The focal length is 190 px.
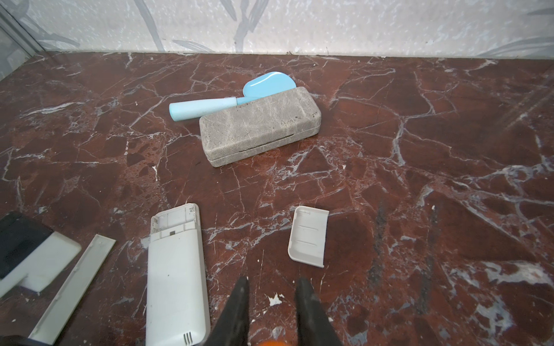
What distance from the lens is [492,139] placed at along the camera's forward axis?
0.828 feet

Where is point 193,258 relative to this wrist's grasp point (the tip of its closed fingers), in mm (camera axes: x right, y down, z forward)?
(-76, 30, 104)

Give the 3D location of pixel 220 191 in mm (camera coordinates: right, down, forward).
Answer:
(-64, 21, 253)

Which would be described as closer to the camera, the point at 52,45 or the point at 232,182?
the point at 232,182

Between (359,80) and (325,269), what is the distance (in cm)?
29.2

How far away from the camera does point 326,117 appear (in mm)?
298

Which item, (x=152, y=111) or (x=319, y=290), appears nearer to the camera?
(x=319, y=290)

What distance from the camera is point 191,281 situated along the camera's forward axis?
7.34 inches

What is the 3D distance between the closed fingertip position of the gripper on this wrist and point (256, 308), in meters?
0.116

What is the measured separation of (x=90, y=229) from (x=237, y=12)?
0.428 metres

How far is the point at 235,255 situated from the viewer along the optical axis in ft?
0.697

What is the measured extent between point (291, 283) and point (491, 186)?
250 mm

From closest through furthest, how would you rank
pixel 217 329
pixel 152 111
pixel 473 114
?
pixel 217 329, pixel 473 114, pixel 152 111

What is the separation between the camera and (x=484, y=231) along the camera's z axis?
20.0 cm

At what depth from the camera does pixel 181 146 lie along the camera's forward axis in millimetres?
298

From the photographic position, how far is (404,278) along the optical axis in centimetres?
18.6

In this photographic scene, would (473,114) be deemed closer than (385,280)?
No

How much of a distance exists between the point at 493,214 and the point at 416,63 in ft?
0.850

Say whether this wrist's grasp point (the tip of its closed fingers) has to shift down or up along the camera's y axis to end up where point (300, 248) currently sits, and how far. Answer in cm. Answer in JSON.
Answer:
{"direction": "down", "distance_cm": 2.1}

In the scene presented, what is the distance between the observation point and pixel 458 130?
0.870 feet

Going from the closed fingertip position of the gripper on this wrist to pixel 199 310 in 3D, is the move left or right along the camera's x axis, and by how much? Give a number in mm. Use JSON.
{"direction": "left", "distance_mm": 62}

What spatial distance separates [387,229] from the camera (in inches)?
8.29

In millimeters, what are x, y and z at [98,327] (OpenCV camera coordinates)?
(-167, 140, 190)

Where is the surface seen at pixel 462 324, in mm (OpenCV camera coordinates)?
(165, 120, 166)

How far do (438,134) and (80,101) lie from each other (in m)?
0.616

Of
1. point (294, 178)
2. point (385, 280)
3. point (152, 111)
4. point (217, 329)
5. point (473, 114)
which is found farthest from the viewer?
point (152, 111)

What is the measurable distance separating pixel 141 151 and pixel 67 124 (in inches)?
7.23
